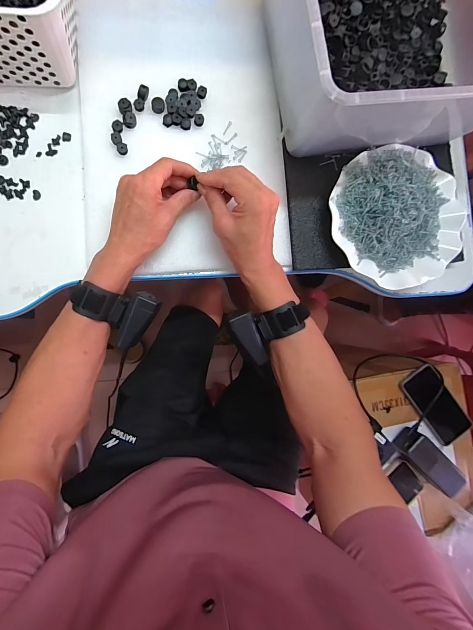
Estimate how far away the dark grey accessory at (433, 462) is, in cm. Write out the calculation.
Opposite edges: (398, 433), (461, 491)
Physical size ≈ 17.0 cm
Size in pixels = √((461 - 398)² + (491 - 433)²) = 86 px
Focal length ≈ 300 px
Distance from the camera = focal length × physical size / size in pixels = 300 × 17.0 / 86 = 59.3 cm
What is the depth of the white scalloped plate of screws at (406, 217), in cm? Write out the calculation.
Opposite edges: (398, 144), (398, 291)
Physical size ≈ 19.4 cm
Size in pixels = 291 - 144 = 147 px
Distance from the camera = focal length × physical size / size in pixels = 300 × 19.4 / 147 = 39.6 cm
